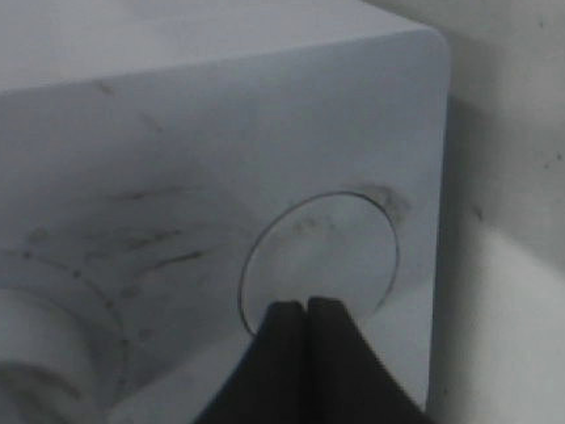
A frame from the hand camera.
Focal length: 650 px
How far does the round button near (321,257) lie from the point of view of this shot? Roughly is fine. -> Approx. 13 centimetres.
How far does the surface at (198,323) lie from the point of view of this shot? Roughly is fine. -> Approx. 12 centimetres.
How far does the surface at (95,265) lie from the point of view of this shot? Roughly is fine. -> Approx. 11 centimetres.
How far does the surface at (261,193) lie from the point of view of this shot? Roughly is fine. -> Approx. 12 centimetres.
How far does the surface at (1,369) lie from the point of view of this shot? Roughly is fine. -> Approx. 9 centimetres.
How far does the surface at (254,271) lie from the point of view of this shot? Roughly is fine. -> Approx. 12 centimetres.
